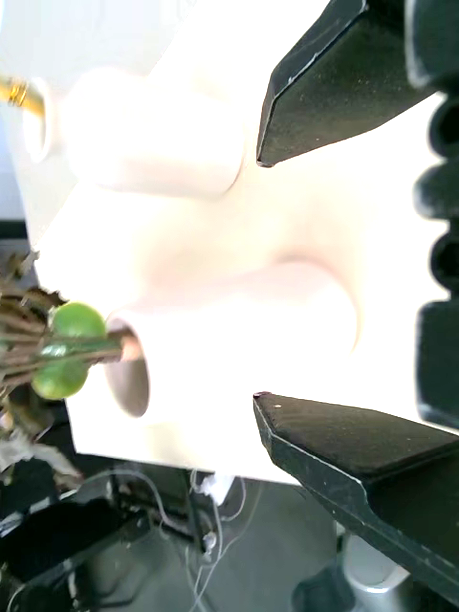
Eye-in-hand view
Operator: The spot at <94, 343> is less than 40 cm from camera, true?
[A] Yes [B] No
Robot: [A]
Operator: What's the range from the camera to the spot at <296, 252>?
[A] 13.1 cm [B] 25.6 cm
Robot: [B]
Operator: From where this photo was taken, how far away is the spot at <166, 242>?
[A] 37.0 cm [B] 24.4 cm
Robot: [A]
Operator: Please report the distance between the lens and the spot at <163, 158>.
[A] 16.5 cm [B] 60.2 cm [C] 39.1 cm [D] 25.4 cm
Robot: [D]
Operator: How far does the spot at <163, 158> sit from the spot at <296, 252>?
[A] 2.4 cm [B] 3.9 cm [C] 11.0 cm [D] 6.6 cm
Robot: [C]
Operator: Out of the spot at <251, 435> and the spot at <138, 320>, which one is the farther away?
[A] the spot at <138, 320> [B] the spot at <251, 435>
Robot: [B]
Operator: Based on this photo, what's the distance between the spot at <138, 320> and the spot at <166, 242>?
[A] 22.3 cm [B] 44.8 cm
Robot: [A]
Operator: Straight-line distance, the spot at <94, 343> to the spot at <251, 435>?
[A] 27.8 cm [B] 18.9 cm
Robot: [B]
